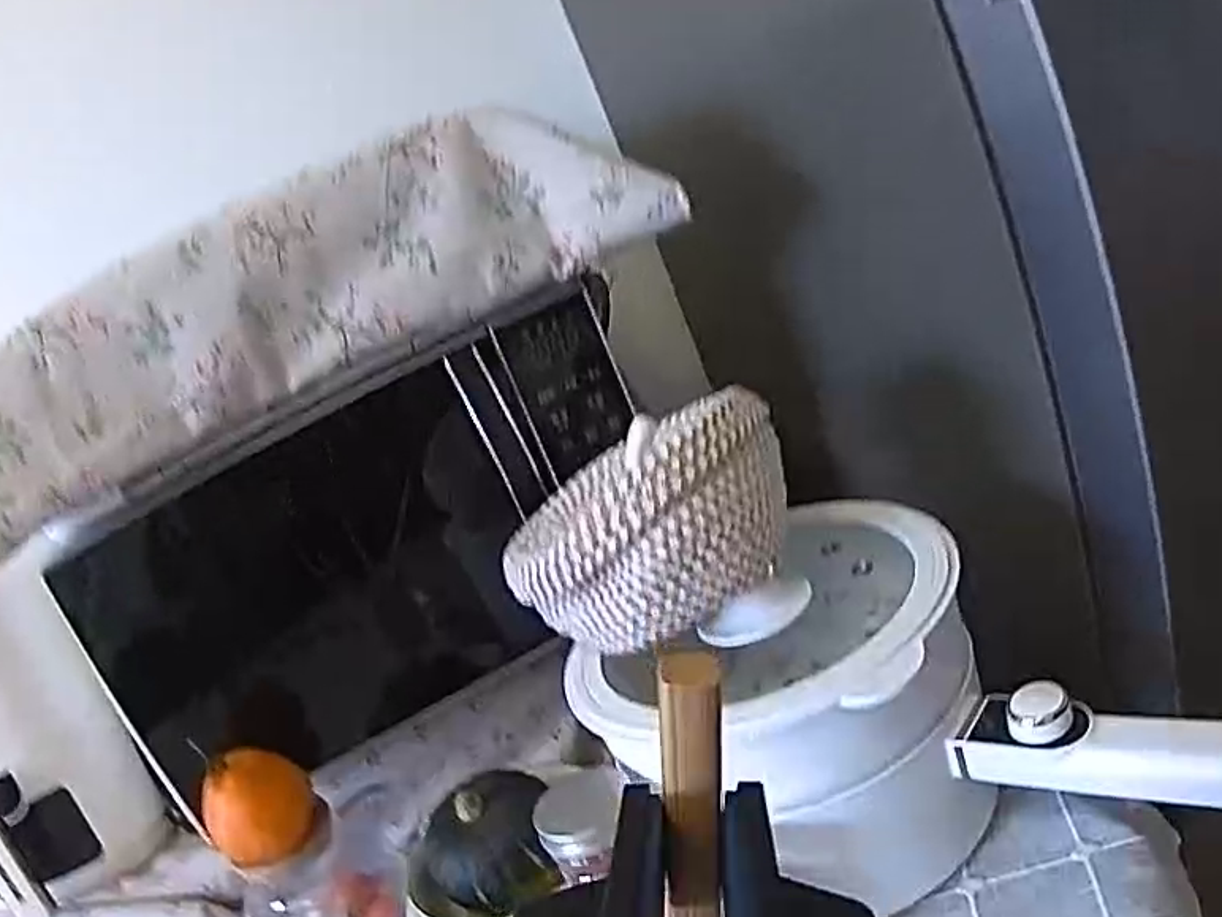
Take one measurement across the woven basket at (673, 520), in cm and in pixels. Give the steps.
Real size ≈ 16.5 cm
Edge pixels: (535, 609), (778, 450)
Size in pixels = √((778 − 535)² + (609 − 450)²) = 290 px
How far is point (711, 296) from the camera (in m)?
0.957
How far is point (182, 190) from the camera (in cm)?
83.2
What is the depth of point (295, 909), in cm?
63.5
